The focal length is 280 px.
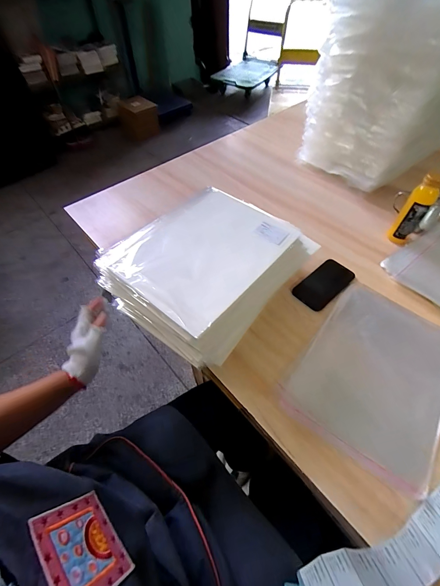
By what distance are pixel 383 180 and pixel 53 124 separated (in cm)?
230.7

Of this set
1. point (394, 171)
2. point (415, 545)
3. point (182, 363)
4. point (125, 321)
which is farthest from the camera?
point (125, 321)

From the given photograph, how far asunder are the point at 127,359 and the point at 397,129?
1.351 meters

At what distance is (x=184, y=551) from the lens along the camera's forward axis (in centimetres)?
41.7

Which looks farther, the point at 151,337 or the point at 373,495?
the point at 151,337

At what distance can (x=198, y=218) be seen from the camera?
0.560 m

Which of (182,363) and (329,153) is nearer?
(329,153)

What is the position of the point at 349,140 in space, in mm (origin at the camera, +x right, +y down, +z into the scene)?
(363, -427, 787)

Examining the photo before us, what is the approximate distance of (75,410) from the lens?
122.9cm

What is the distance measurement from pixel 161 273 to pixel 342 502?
17.64 inches

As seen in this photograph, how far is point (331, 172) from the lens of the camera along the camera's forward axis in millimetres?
876

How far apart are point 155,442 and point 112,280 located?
1.015 ft

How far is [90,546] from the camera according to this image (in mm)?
251

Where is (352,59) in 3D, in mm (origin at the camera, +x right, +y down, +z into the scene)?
(301, -530, 636)

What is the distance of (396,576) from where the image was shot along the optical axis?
0.369m

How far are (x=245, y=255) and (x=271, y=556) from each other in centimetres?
47.7

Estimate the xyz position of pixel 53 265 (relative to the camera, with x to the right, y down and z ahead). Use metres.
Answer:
(-0.994, -0.166, 1.675)

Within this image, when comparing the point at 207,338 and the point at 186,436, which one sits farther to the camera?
the point at 186,436

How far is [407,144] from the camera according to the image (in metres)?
0.726

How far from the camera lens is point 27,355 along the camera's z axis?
1361 millimetres

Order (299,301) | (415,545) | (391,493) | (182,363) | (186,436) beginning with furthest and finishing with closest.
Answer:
(182,363) → (299,301) → (186,436) → (391,493) → (415,545)

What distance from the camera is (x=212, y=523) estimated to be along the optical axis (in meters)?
0.465

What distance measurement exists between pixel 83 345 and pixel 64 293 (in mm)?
1249
